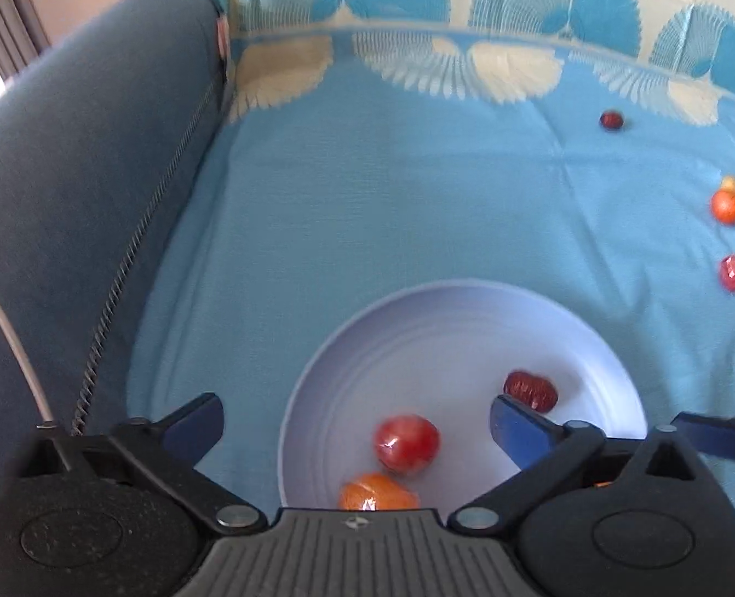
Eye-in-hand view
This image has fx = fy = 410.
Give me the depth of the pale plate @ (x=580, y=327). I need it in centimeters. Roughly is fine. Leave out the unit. 22
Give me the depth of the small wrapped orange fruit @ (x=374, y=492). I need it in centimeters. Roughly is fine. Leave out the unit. 17
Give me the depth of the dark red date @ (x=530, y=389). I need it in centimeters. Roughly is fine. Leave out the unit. 20
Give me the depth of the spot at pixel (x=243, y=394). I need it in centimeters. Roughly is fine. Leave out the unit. 22
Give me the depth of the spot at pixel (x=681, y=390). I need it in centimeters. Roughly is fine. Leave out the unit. 21
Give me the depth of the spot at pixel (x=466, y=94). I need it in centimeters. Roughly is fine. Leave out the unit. 39
